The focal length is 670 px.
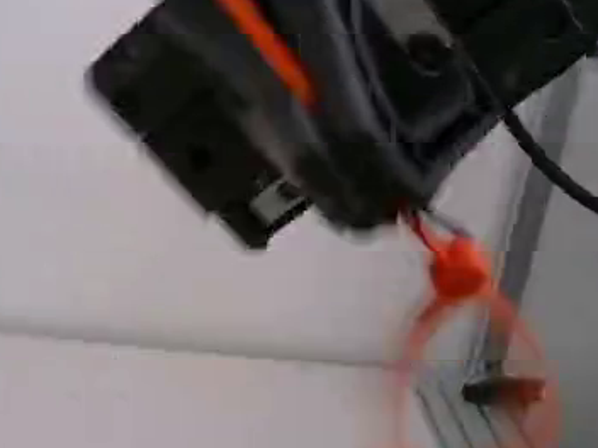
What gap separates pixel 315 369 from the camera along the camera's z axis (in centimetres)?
96.3

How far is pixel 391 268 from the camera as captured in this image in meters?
0.951

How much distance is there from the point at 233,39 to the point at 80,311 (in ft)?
2.911

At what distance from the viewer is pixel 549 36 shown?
15.8 centimetres

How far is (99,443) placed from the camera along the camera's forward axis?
739 mm

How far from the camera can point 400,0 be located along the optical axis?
141mm

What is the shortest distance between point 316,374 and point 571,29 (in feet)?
2.754

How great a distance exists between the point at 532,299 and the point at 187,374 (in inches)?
19.59

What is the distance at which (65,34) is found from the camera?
80.0 cm

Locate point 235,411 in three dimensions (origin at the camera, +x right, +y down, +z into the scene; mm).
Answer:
(-80, 235, 838)

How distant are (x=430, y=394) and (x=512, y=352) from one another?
0.485 feet

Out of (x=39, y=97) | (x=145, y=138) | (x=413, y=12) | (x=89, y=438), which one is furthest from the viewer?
(x=39, y=97)

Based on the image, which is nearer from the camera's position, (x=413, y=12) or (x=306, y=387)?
(x=413, y=12)

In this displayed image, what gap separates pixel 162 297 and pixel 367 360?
1.043 ft

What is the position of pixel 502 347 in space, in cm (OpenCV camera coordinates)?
(28.9, 17.6, 95.7)

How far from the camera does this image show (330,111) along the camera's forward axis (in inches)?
3.51

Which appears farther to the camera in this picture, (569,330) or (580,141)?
(569,330)

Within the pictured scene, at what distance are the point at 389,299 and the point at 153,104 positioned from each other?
2.751 ft

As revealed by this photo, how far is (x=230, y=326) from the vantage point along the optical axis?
37.89 inches

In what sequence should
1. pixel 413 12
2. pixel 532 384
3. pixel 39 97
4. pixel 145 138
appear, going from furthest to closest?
pixel 532 384 > pixel 39 97 > pixel 145 138 > pixel 413 12

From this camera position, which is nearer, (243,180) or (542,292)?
(243,180)

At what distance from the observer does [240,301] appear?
950 mm

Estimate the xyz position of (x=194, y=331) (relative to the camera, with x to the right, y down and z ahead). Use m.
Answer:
(-0.151, 0.155, 0.960)
